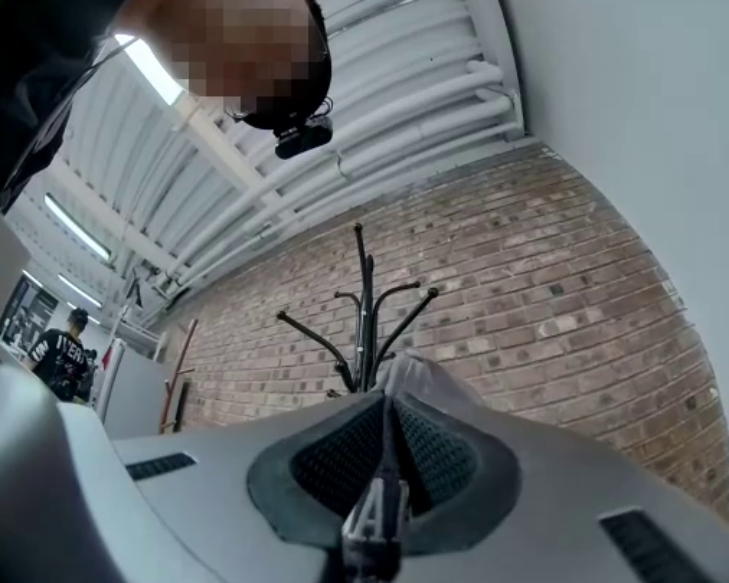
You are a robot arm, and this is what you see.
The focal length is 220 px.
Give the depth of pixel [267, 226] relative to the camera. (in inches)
61 in
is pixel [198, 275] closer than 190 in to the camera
yes
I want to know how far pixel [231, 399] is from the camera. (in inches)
41 in
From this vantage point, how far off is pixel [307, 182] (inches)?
50 in
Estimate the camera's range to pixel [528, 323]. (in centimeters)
54 cm
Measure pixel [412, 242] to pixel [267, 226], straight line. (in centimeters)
115 cm
